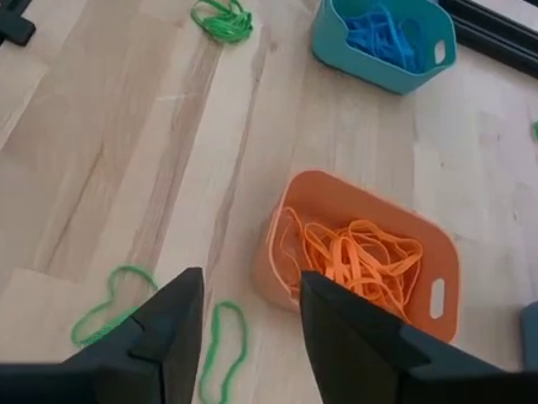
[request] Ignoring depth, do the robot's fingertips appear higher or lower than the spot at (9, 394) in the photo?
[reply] Higher
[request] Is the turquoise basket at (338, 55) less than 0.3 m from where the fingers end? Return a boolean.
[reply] False
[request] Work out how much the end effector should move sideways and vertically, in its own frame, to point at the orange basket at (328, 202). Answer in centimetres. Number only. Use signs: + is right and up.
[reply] (8.0, -4.5)
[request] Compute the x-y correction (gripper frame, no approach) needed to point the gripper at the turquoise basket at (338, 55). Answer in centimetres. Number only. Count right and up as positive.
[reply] (12.0, 7.3)
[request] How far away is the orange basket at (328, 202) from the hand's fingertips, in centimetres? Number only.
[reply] 22.8
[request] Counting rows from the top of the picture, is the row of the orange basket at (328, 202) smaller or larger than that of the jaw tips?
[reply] Smaller
